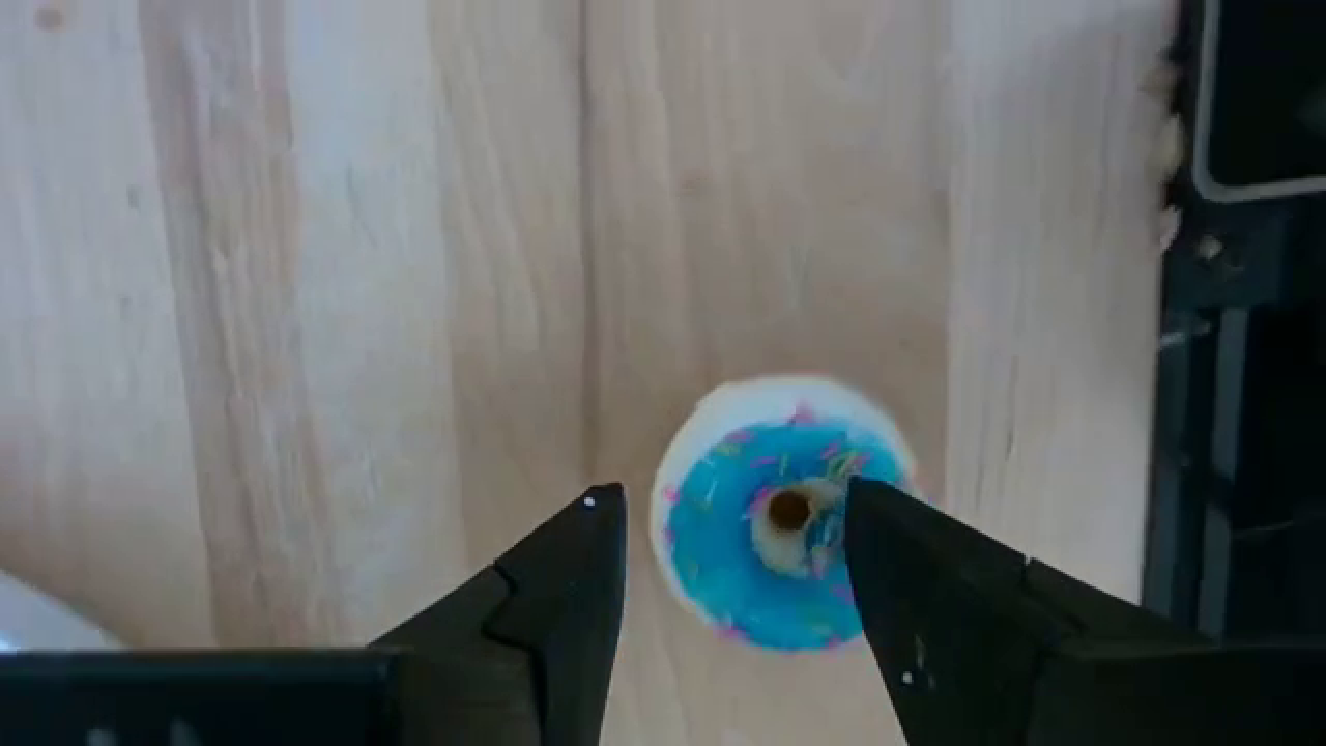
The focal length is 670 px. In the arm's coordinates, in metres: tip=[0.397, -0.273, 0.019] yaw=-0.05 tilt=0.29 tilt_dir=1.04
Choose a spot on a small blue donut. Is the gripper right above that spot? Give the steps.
Small blue donut: pixel (784, 612)
Where the gripper would land: (726, 491)
Offset right in the picture ≈ 0.010 m
Offset up in the picture ≈ -0.022 m
Picture right, in the arm's axes = (cos(yaw), sin(yaw)) = (cos(-0.05), sin(-0.05)) = (0.999, -0.050)
Picture up, in the arm's axes = (-sin(yaw), cos(yaw)) = (0.050, 0.999)
Move = offset right · picture right + offset up · picture up = 0.010 · (0.999, -0.050) + (-0.022) · (0.050, 0.999) = (0.009, -0.022) m
Goal = tip + move = (0.397, -0.273) + (0.009, -0.022) = (0.406, -0.295) m
Distance to move = √(0.009² + (-0.022)²) = 0.024 m
Lined up (within 0.02 m)? 0.024 ≥ 0.02, so no
